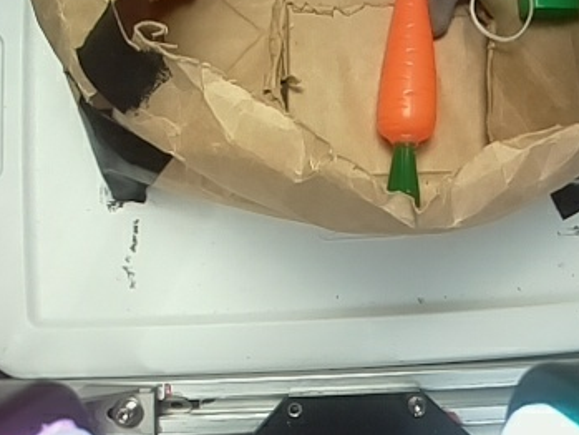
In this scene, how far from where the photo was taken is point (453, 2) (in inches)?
11.07

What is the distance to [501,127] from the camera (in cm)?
27.4

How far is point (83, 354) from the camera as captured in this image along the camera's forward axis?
0.28 m

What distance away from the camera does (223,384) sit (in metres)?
0.28

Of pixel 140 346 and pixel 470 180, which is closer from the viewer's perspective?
pixel 470 180

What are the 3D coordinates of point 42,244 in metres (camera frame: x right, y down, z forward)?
(-0.131, 0.014, 0.286)

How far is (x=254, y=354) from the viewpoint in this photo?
27.9 cm

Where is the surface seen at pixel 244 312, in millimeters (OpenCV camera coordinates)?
(-23, 49, 281)

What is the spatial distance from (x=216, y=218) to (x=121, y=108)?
0.382ft

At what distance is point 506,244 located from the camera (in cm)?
28.3

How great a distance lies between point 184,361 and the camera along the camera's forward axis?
0.915 ft

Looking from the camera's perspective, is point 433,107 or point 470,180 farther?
point 433,107

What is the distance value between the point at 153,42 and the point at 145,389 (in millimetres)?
181

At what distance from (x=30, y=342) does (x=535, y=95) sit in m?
0.29

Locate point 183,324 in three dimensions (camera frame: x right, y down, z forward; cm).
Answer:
(-5.5, 5.5, 28.1)

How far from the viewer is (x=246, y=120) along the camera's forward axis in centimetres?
16.9

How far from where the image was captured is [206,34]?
0.967 ft

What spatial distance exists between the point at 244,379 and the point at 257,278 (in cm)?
5.2

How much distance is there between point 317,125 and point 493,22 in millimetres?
108

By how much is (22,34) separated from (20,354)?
176 millimetres

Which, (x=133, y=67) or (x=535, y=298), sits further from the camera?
(x=535, y=298)
